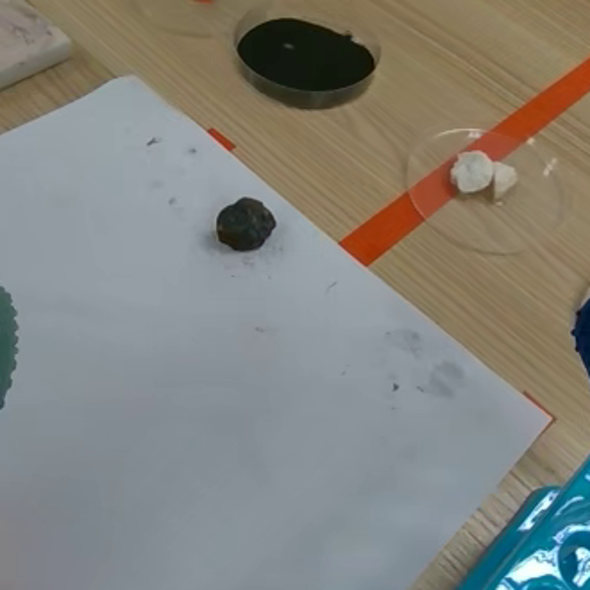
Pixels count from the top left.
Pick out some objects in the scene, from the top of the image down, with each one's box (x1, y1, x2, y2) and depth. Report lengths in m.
- clear glass dish: [232, 7, 383, 109], 0.408 m
- clear glass dish: [406, 127, 567, 256], 0.387 m
- white rock: [451, 150, 493, 193], 0.378 m
- white rock: [492, 163, 518, 202], 0.380 m
- dark rock: [216, 197, 275, 252], 0.334 m

